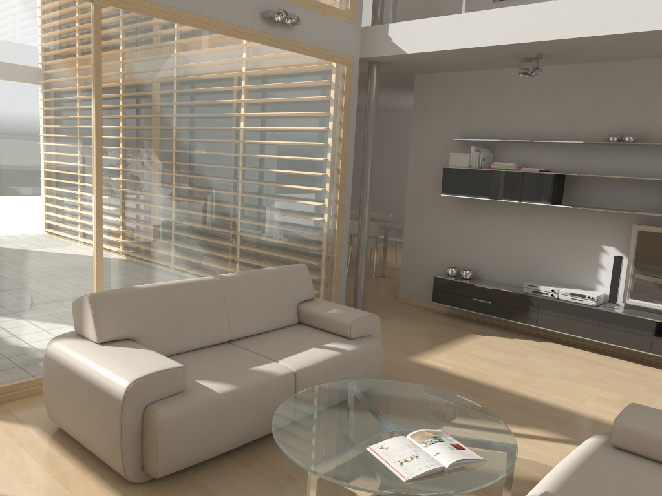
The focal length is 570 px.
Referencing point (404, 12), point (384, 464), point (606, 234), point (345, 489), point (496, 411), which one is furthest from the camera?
point (404, 12)

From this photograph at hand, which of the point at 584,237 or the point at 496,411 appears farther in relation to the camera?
the point at 584,237

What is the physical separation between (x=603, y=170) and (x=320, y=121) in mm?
2715

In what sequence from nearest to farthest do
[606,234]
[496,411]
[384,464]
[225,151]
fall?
[384,464], [496,411], [225,151], [606,234]

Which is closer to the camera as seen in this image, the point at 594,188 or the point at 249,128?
the point at 249,128

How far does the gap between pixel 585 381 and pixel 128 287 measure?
3.61 meters

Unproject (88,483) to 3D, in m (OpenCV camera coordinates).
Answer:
(-1.21, 1.18, 2.86)

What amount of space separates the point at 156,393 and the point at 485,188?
162 inches

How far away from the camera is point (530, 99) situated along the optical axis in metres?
5.80

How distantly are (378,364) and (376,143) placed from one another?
831cm

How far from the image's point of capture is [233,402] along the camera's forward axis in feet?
10.0

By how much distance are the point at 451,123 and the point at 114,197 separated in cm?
386

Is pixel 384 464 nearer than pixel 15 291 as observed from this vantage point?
Yes

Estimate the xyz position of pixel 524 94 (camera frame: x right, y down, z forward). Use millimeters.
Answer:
(1971, -1563, 5836)

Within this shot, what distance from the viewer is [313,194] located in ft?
18.4

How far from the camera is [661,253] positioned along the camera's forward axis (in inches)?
199

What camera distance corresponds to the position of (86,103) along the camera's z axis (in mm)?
3847

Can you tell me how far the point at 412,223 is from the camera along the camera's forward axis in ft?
22.5

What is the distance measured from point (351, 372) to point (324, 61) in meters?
3.08

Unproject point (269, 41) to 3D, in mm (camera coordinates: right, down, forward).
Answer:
(-528, -1768, 4907)

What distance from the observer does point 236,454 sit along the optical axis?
10.6 ft

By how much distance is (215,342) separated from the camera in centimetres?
371

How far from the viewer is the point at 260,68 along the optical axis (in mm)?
4884
